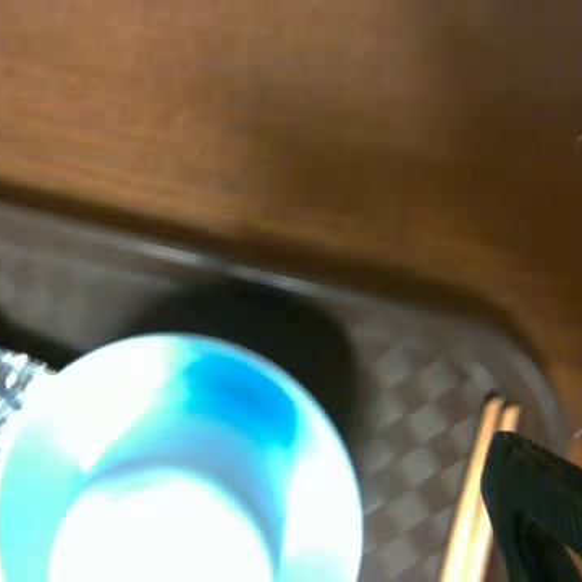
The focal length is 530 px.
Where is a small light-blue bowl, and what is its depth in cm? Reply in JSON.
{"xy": [177, 476], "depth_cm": 13.0}
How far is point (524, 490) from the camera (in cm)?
8.3
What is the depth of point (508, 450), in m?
0.088
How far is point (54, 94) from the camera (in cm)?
23.5
